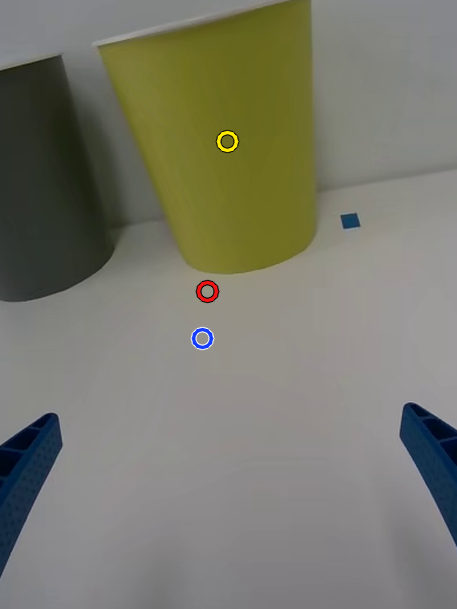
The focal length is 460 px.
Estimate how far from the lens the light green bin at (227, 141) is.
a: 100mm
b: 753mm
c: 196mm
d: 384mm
d: 384mm
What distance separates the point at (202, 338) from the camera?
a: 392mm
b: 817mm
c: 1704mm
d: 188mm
a: 392mm
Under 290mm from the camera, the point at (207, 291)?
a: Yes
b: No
b: No
